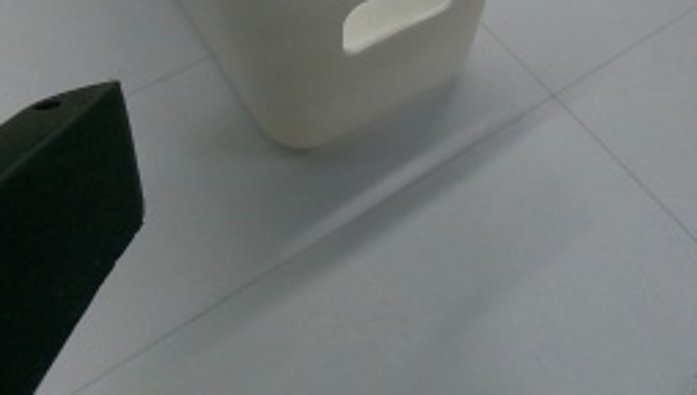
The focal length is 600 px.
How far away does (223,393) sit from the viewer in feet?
0.602

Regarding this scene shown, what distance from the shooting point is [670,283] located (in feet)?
0.631

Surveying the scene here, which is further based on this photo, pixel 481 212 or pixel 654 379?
pixel 481 212

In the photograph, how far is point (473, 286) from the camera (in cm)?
19.5

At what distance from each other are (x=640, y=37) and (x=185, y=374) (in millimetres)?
216

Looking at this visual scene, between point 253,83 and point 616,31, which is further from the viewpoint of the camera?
point 616,31

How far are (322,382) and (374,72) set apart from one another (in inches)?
3.83

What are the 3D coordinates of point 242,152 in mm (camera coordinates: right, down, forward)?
(-38, -17, 221)

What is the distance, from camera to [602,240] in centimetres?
20.0

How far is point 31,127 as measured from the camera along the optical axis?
77 millimetres

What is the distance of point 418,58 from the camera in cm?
19.8

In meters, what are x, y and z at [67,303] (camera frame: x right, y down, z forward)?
(-0.036, 0.013, 0.079)

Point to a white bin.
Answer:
[358, 31]

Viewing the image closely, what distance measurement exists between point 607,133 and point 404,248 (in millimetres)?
91

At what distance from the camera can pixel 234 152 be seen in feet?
0.724

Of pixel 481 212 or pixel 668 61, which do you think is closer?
pixel 481 212

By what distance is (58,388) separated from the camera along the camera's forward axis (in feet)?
0.610

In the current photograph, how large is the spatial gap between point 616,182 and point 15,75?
23.4 centimetres
